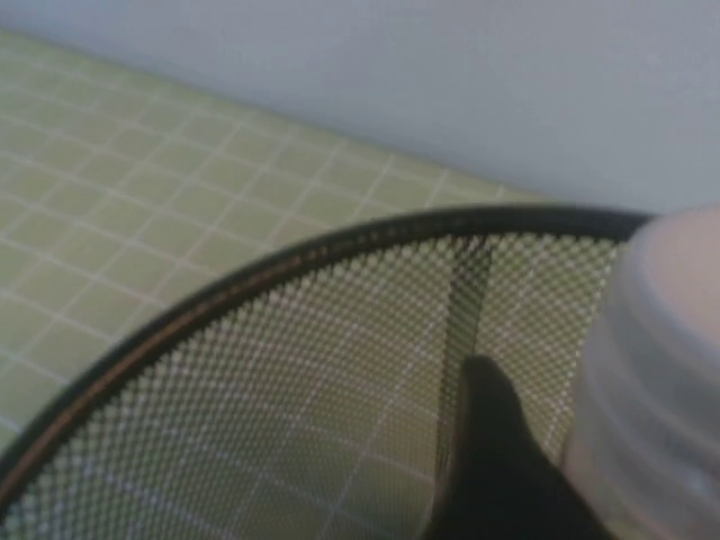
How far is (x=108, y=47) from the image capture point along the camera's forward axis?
2.618 ft

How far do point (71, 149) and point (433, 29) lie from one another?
44.1 cm

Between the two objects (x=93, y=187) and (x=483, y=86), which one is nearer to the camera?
(x=483, y=86)

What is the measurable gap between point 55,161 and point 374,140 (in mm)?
370

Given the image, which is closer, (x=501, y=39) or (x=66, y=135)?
(x=501, y=39)

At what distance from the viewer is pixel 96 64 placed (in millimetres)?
913

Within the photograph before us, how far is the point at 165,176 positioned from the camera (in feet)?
2.413

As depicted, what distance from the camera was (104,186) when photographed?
75.0 centimetres

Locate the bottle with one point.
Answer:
[664,370]

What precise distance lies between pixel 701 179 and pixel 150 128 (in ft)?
1.907

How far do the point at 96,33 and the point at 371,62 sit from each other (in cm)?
36.2

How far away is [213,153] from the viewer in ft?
2.484

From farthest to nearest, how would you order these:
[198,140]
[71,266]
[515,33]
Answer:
1. [198,140]
2. [71,266]
3. [515,33]

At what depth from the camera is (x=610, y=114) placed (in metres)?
0.553

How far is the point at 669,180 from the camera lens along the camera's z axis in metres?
0.570

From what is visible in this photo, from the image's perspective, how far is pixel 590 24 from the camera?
1.676 ft

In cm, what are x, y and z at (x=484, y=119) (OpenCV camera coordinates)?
(11.3, -14.8, 61.3)

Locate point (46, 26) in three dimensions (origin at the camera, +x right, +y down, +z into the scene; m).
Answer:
(-0.374, -0.311, 0.827)
